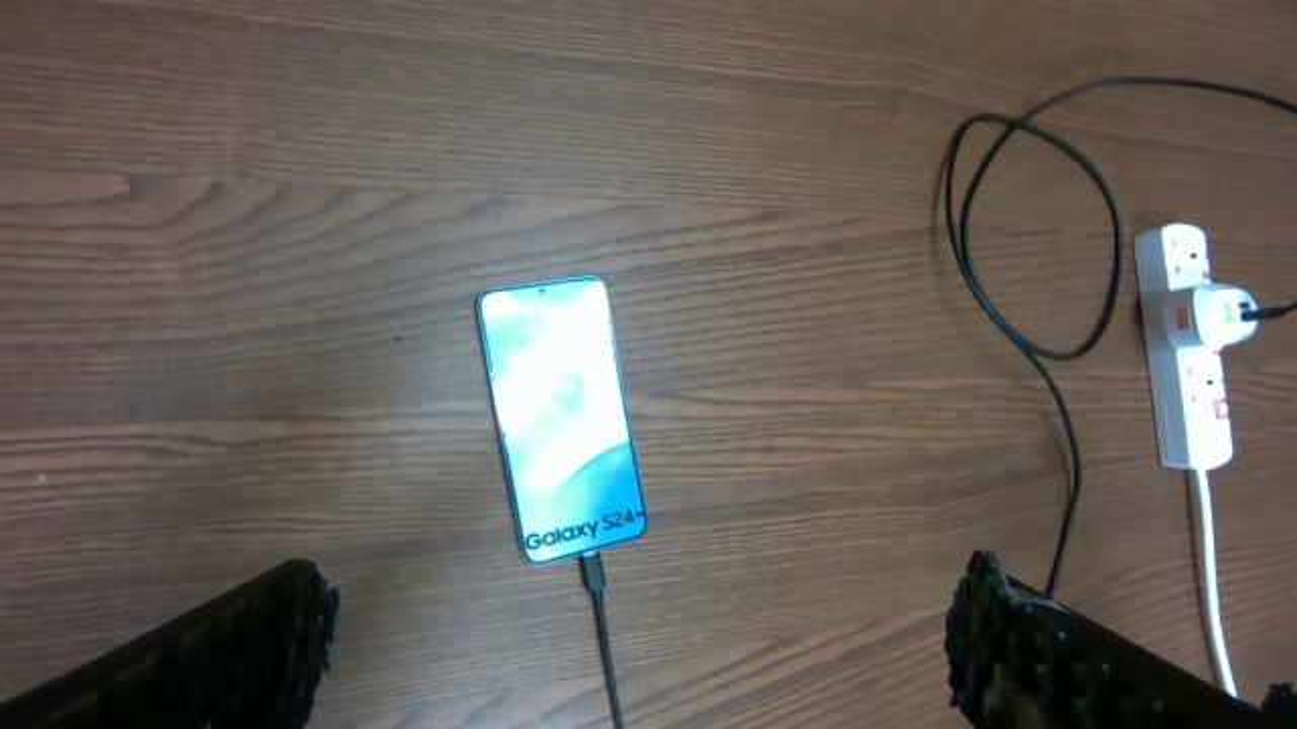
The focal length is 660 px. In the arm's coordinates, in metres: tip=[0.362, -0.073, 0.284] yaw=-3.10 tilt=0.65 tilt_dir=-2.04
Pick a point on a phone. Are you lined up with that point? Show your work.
Phone: at (548, 320)
Spot straight below the gripper: (464, 473)
Offset right in the picture ≈ 0.043 m
Offset up in the picture ≈ 0.087 m
Picture right, in the arm's axes = (cos(yaw), sin(yaw)) = (cos(-3.10), sin(-3.10)) = (-0.999, -0.042)
Picture up, in the arm's axes = (-sin(yaw), cos(yaw)) = (0.042, -0.999)
Move = offset right * picture right + offset up * picture up = 0.043 * (-0.999, -0.042) + 0.087 * (0.042, -0.999) = (-0.039, -0.089) m
New position = tip + move = (0.362, -0.073) + (-0.039, -0.089) = (0.323, -0.162) m
Length of the move = sqrt((-0.039)^2 + (-0.089)^2) = 0.097 m
Lined up (within 0.02 m)? 0.097 >= 0.02, so no
